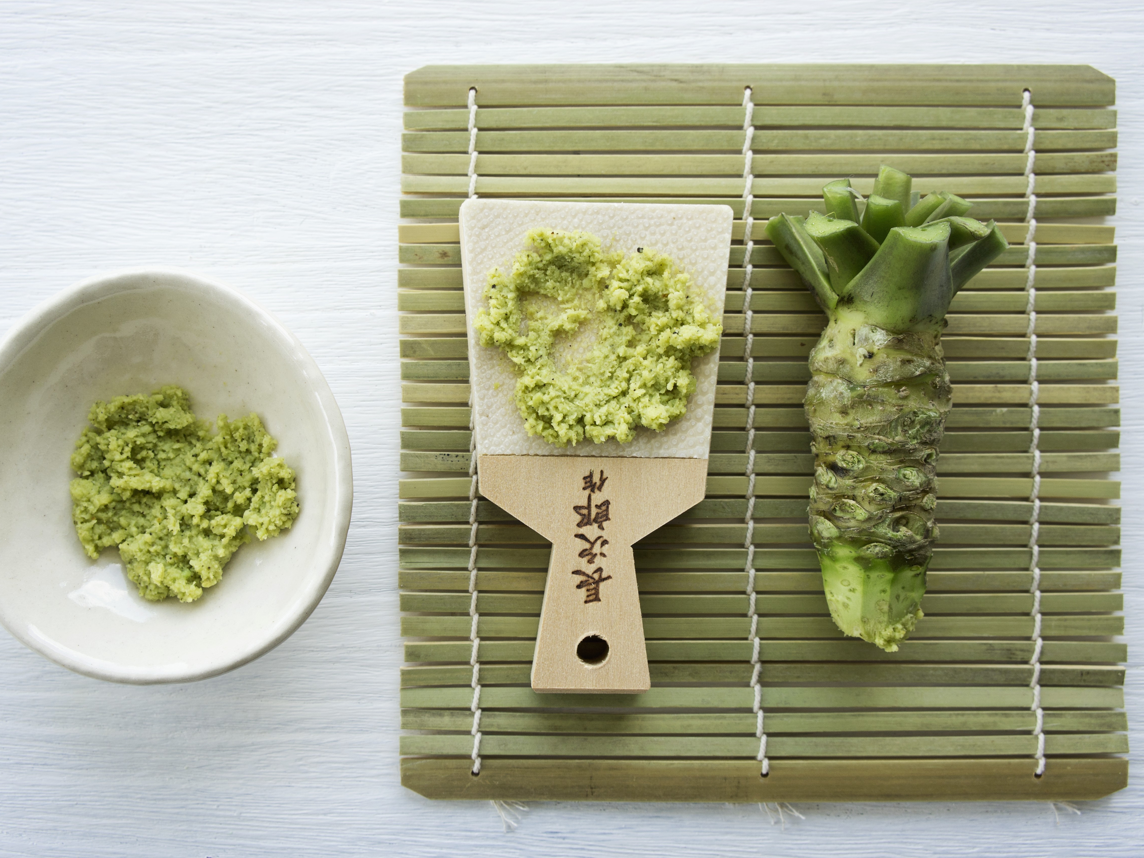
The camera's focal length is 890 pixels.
Prompt: what depth is the green bamboo slat seen at (x=766, y=788) at
Answer in millimetres. Reply in plain English.
Response: The green bamboo slat seen at (x=766, y=788) sits about 296 mm away.

Prompt: How far does the camera sit from the white string on bamboo mat seen at (x=748, y=427) (millimetres)? Reply in plain English.
Response: Roughly 299 mm from the viewpoint.

Prompt: What depth does the camera see the white ceramic bowl at (millimetres)? Reply in plain English.
Response: Roughly 279 mm.

